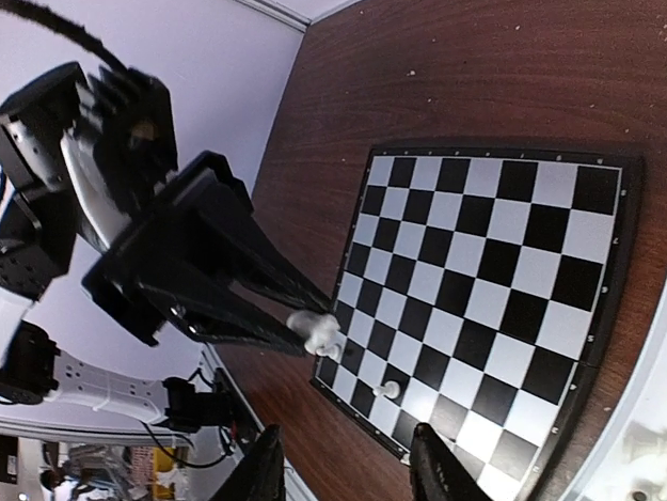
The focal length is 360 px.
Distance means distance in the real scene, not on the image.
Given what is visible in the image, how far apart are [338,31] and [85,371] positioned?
65.2 cm

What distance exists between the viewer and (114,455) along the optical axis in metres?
0.902

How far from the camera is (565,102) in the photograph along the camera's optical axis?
0.754 feet

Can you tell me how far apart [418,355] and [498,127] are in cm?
20.7

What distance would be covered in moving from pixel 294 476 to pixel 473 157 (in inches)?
17.64

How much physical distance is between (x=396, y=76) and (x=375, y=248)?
0.216 meters

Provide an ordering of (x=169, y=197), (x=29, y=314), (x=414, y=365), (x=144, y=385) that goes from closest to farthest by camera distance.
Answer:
(x=169, y=197) < (x=414, y=365) < (x=144, y=385) < (x=29, y=314)

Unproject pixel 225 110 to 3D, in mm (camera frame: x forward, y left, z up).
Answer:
(673, 218, 281)

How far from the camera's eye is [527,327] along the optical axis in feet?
0.722

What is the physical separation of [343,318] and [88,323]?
0.573m

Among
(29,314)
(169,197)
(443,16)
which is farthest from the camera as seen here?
(29,314)

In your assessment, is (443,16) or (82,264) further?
(82,264)

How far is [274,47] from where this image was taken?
27.28 inches

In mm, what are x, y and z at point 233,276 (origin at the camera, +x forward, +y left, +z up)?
(202, 57, -15)

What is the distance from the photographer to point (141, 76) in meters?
0.097

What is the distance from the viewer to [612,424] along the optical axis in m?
0.140

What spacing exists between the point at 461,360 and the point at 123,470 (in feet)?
3.934

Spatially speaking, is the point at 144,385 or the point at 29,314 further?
the point at 29,314

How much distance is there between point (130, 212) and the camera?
0.162m

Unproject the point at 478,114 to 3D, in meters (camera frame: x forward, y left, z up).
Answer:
(0.299, -0.133, 0.125)

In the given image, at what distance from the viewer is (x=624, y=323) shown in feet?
0.581

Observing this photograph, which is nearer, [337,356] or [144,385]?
[337,356]

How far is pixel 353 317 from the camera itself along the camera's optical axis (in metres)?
0.367
